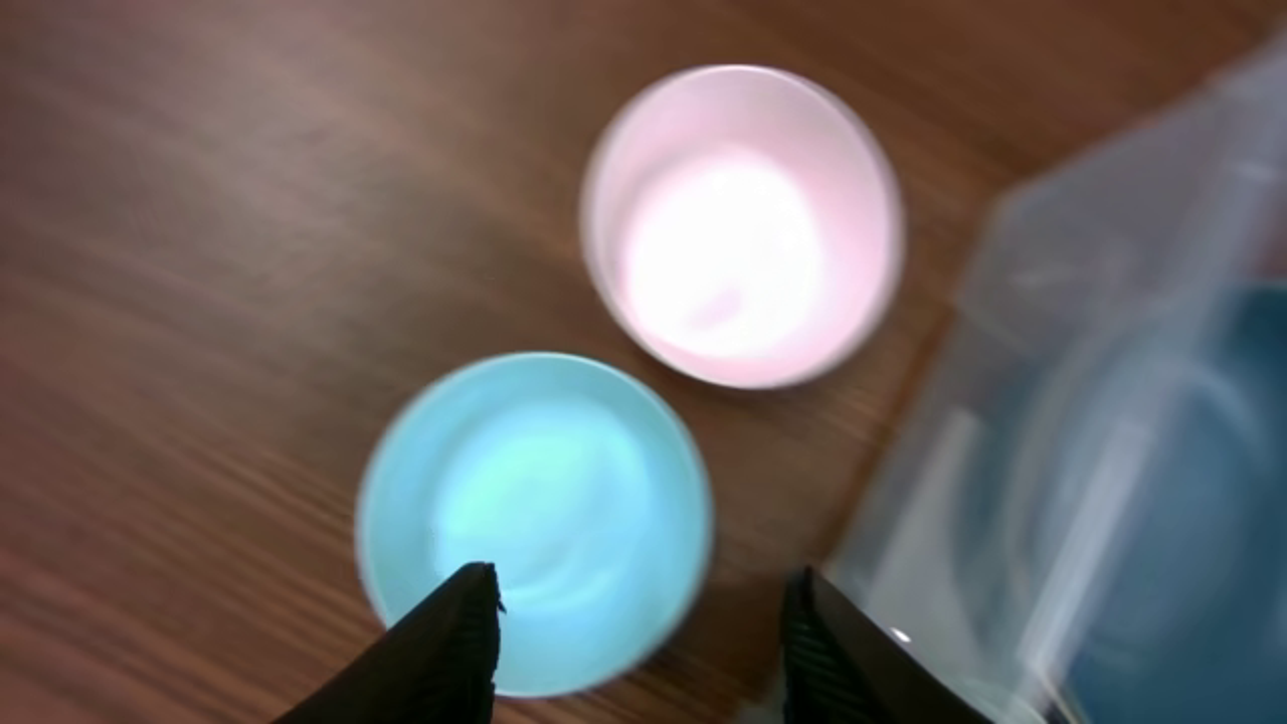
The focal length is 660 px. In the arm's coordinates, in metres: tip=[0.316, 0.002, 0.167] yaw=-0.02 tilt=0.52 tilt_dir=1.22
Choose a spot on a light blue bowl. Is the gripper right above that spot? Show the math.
Light blue bowl: pixel (533, 511)
Spot straight below the gripper: (563, 457)
Gap right in the picture ≈ -0.012 m
Gap up in the picture ≈ -0.022 m
Picture right, in the arm's axes = (cos(yaw), sin(yaw)) = (cos(-0.02), sin(-0.02)) = (1.000, -0.020)
Picture up, in the arm's axes = (-sin(yaw), cos(yaw)) = (0.020, 1.000)
Move = gap right · picture right + gap up · picture up = -0.012 · (1.000, -0.020) + (-0.022) · (0.020, 1.000) = (-0.012, -0.022) m
Goal = tip + move = (0.316, 0.002) + (-0.012, -0.022) = (0.304, -0.020) m
Distance to move = √((-0.012)² + (-0.022)²) = 0.025 m
Lined up (within 0.02 m)? 0.025 ≥ 0.02, so no
